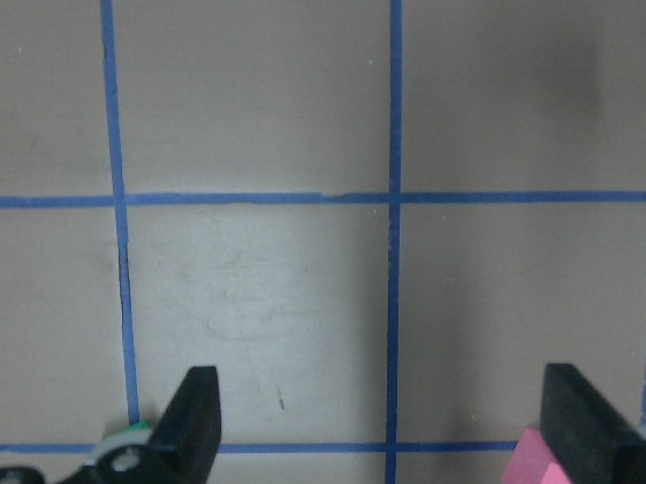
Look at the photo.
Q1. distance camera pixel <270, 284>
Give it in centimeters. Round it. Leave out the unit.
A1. 48

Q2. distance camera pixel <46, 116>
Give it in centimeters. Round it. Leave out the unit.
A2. 46

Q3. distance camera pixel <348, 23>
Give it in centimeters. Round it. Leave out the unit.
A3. 45

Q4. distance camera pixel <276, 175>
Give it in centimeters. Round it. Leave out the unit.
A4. 47

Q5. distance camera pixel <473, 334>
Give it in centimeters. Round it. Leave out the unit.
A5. 48

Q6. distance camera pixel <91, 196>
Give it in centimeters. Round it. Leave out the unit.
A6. 47

